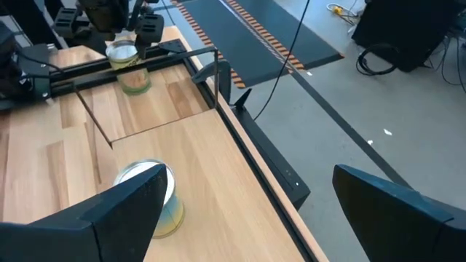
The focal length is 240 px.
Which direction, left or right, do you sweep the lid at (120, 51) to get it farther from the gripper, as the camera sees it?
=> left
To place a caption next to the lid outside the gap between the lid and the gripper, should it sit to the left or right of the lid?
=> left
